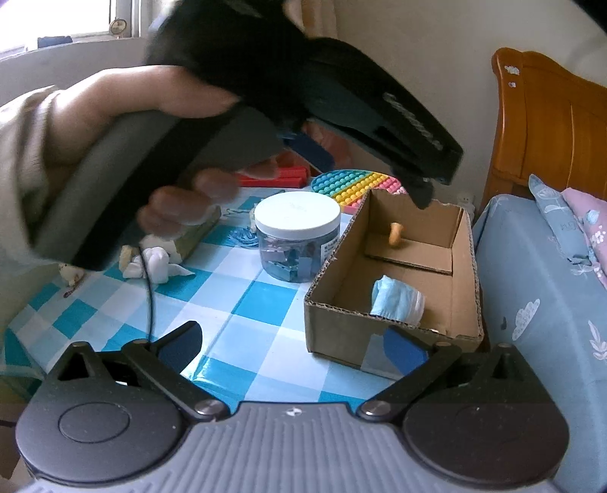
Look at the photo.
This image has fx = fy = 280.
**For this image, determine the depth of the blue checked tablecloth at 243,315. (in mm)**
284 millimeters

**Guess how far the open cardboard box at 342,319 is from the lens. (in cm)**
19.7 centimeters

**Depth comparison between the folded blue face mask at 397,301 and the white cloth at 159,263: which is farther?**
the white cloth

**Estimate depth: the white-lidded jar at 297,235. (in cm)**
28.8 centimeters

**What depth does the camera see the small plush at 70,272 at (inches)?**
12.1 inches

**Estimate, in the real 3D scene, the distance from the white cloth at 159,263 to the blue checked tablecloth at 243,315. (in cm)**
11.9 centimeters

